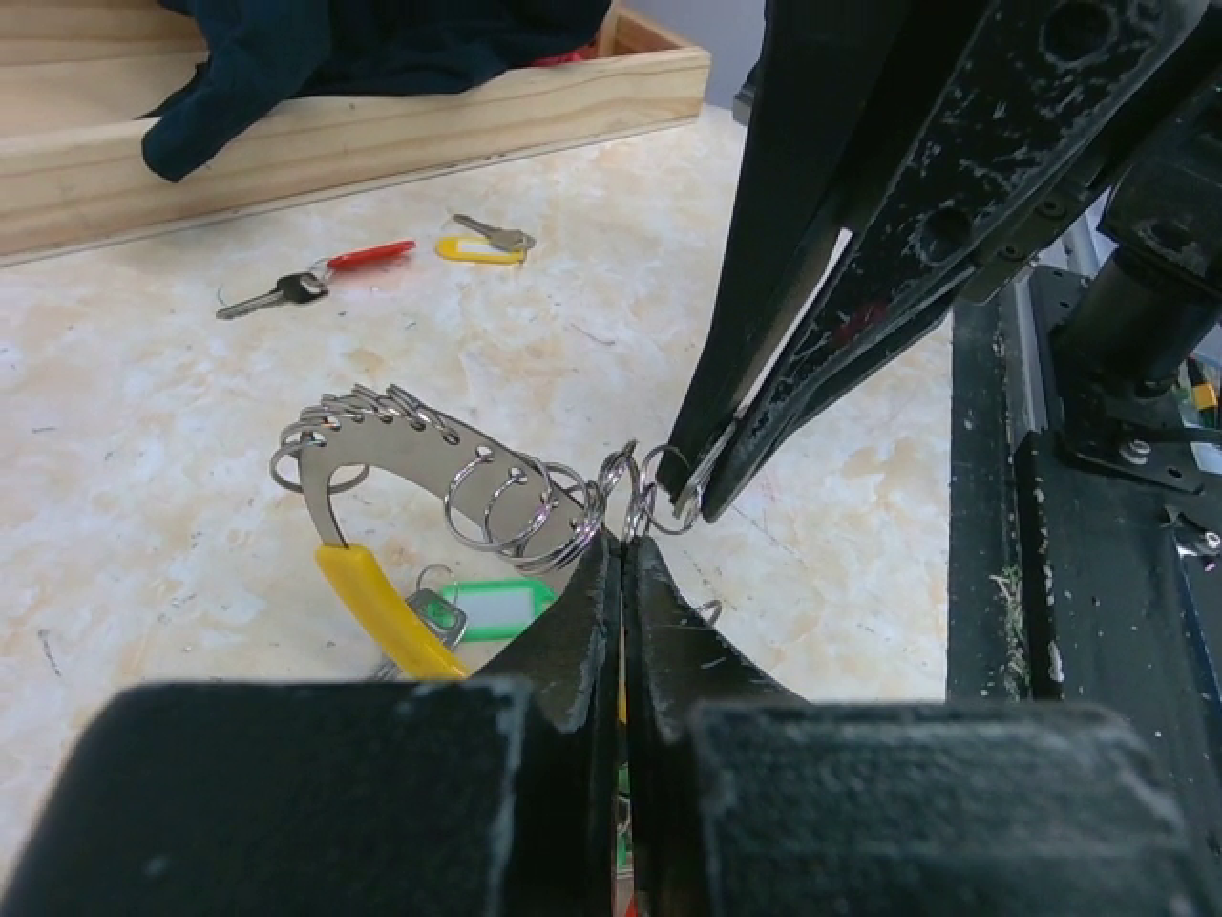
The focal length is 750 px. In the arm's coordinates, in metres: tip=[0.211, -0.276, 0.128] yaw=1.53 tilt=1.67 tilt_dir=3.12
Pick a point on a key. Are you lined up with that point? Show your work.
Key: at (294, 287)
Going straight down, the gripper lands at: (585, 789)
Gap right in the picture ≈ -0.159 m
Gap up in the picture ≈ 0.231 m
Picture right, in the arm's axes = (cos(yaw), sin(yaw)) = (cos(1.53), sin(1.53)) = (0.041, 0.999)
Picture up, in the arm's axes = (-sin(yaw), cos(yaw)) = (-0.999, 0.041)
Move = gap right · picture right + gap up · picture up = -0.159 · (0.041, 0.999) + 0.231 · (-0.999, 0.041) = (-0.237, -0.149) m
Target = tip + move = (0.211, -0.276) + (-0.237, -0.149) = (-0.026, -0.425) m
Distance to move = √((-0.237)² + (-0.149)²) = 0.280 m
Lined up (within 0.02 m)? 0.280 ≥ 0.02, so no
